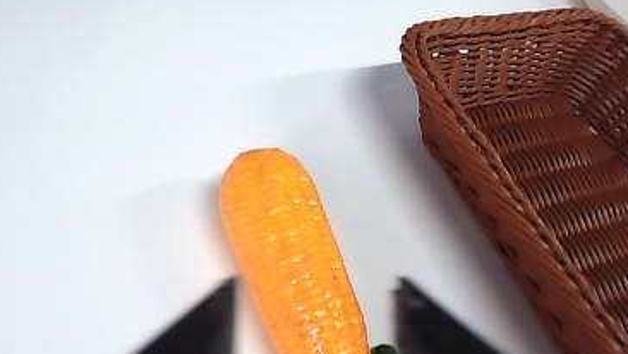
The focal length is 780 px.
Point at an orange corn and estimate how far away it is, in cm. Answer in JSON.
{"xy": [271, 207], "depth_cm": 36.0}
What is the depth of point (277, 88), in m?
0.483
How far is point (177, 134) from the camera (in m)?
0.434
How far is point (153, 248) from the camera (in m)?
0.383
